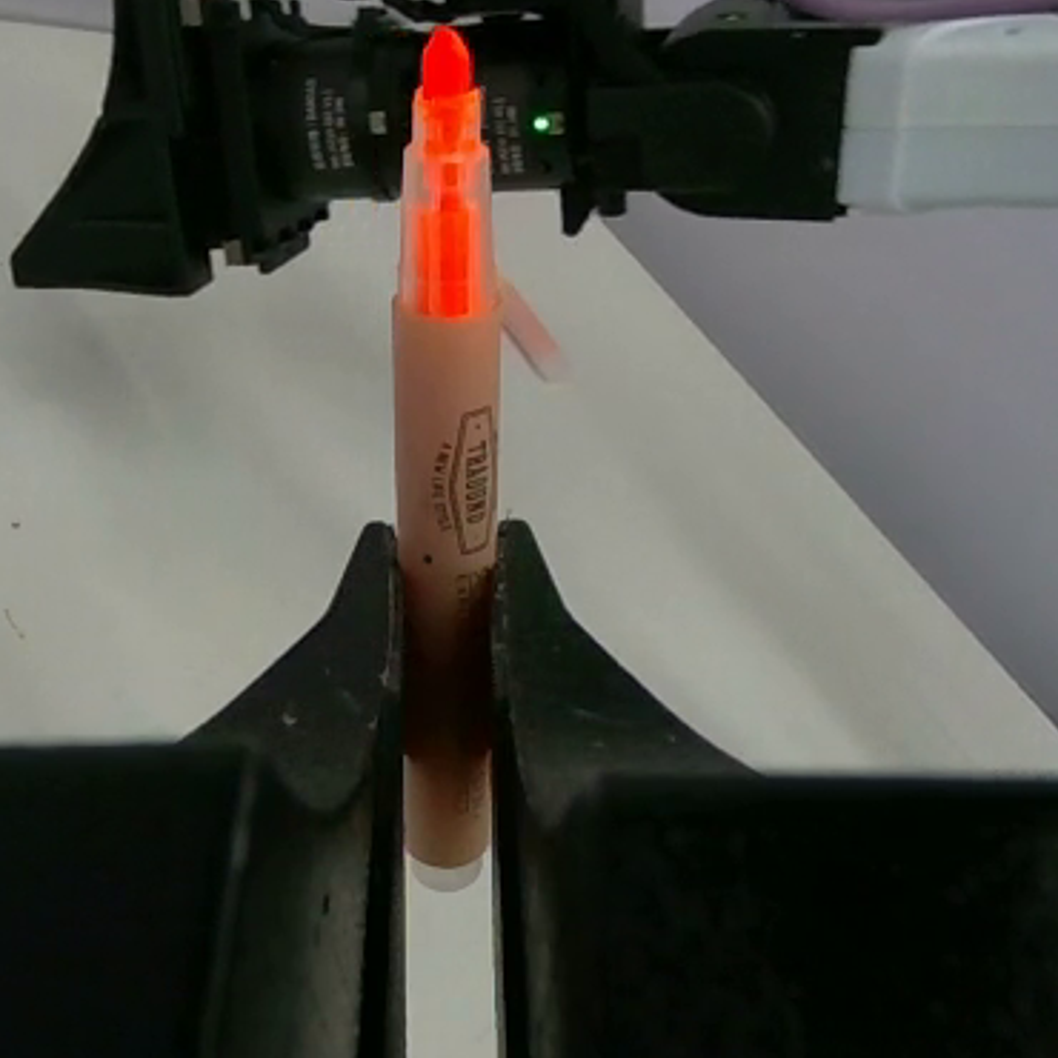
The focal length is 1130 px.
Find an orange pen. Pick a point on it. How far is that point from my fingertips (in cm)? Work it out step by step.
Where the fingertips would meet: pixel (449, 549), depth ≈ 14.9 cm
Orange pen: pixel (450, 304), depth ≈ 10.6 cm
Forward = object depth - fingertip depth = 10.6 - 14.9 = -4.3 cm
Right of the fingertips ≈ 0.1 cm
Down from the fingertips ≈ -2.8 cm
Distance = √(forward² + right² + down²) = √((-4.3)² + 0.1² + (-2.8)²) = 5.1 cm
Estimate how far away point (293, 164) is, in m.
0.379
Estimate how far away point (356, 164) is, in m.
0.375
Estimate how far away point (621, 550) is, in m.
0.617
